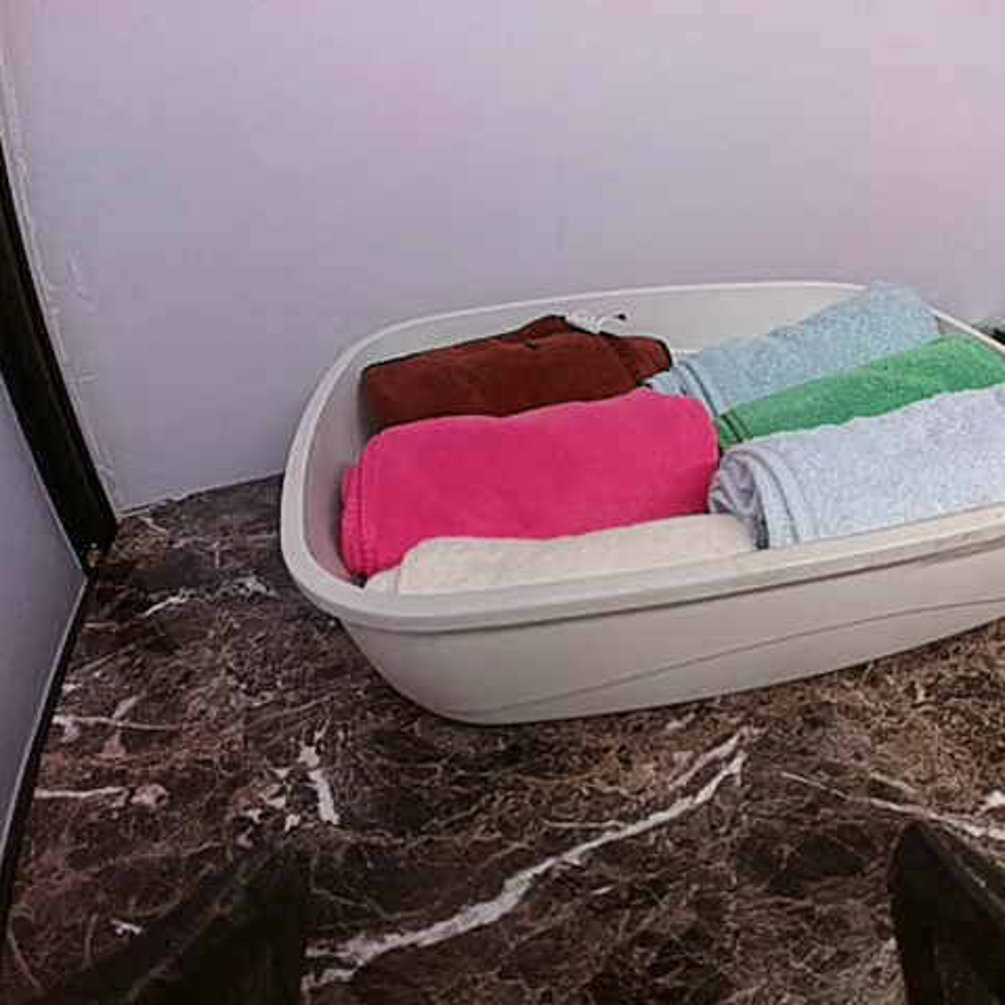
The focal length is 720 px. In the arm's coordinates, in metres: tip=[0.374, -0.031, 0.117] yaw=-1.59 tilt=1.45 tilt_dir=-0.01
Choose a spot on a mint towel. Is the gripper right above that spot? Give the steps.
Mint towel: at (959, 364)
Going straight down, the gripper lands: below the image
Offset right in the image ≈ 0.177 m
Offset up in the image ≈ 0.252 m
Image right, in the arm's axes = (cos(yaw), sin(yaw)) = (cos(-1.59), sin(-1.59)) = (-0.019, -1.000)
Image up, in the arm's axes = (-sin(yaw), cos(yaw)) = (1.000, -0.019)
Move = offset right × image right + offset up × image up = 0.177 × (-0.019, -1.000) + 0.252 × (1.000, -0.019) = (0.249, -0.182) m
New position = tip + move = (0.374, -0.031) + (0.249, -0.182) = (0.623, -0.213) m
Distance to move = √(0.249² + (-0.182)²) = 0.308 m
Lined up (within 0.02 m)? 0.308 ≥ 0.02, so no
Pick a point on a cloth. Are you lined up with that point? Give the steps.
Cloth: at (548, 364)
Going straight down, the gripper lands: below the image
Offset right in the image ≈ -0.025 m
Offset up in the image ≈ 0.302 m
Image right, in the arm's axes = (cos(yaw), sin(yaw)) = (cos(-1.59), sin(-1.59)) = (-0.019, -1.000)
Image up, in the arm's axes = (-sin(yaw), cos(yaw)) = (1.000, -0.019)
Move = offset right × image right + offset up × image up = -0.025 × (-0.019, -1.000) + 0.302 × (1.000, -0.019) = (0.302, 0.019) m
New position = tip + move = (0.374, -0.031) + (0.302, 0.019) = (0.676, -0.012) m
Distance to move = √(0.302² + 0.019²) = 0.303 m
Lined up (within 0.02 m)? 0.303 ≥ 0.02, so no
